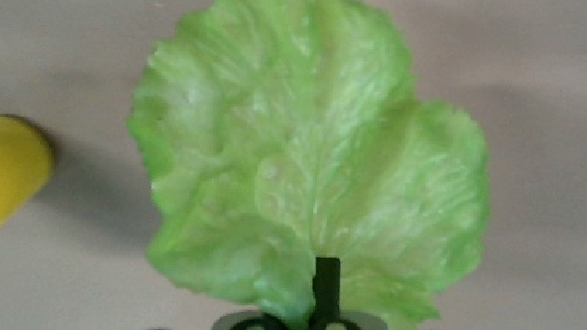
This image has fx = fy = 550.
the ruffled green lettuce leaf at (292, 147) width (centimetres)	9.8
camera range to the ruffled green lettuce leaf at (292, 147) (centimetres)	13.7
